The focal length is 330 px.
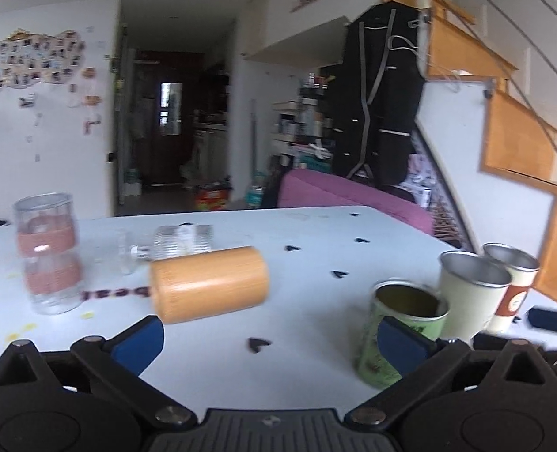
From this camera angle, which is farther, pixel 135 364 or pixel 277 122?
pixel 277 122

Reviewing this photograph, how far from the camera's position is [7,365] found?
64mm

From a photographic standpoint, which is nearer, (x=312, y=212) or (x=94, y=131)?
(x=312, y=212)

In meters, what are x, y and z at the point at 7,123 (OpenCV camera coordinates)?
(-2.036, -0.812, 1.776)

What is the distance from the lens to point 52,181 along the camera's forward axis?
6.830 feet

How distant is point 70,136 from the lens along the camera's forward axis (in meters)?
2.05

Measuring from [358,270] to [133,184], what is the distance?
3.78 metres

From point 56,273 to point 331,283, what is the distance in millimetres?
353

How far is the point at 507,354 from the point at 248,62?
2632 mm

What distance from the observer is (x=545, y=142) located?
2.746 feet

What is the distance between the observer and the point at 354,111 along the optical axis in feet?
3.67

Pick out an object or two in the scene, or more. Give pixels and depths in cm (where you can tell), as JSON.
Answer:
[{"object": "orange cup", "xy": [209, 284], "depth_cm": 32.3}, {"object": "clear tumbler", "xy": [48, 253]}]

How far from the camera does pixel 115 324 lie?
311 millimetres

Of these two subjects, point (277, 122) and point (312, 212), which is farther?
point (277, 122)

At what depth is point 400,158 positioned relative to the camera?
3.216ft

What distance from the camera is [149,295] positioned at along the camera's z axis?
378 mm

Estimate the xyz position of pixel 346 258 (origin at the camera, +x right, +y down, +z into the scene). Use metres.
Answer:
(0.115, 0.055, 0.542)

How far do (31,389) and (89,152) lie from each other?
2568 mm
